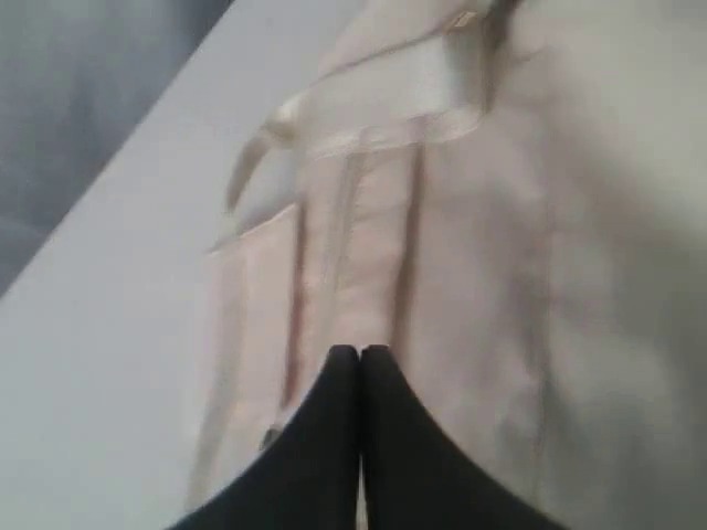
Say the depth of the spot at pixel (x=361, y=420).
approx. 0.09 m

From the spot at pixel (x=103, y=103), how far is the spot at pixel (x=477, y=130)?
approx. 0.32 m

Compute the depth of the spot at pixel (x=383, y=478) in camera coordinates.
approx. 0.07 m

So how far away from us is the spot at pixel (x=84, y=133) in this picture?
approx. 0.45 m

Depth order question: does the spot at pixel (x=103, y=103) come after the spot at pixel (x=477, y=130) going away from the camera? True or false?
true

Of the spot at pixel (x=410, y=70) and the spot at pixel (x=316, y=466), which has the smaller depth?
the spot at pixel (x=316, y=466)

